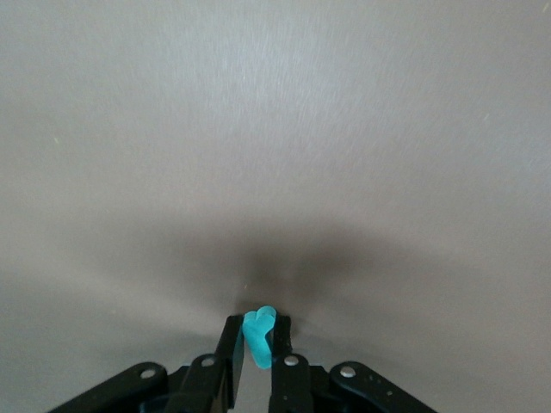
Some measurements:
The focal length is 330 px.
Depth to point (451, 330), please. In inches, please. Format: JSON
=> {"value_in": 6.2}
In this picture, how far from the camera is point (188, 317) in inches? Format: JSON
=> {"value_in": 6.2}
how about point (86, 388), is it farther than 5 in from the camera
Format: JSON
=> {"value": true}
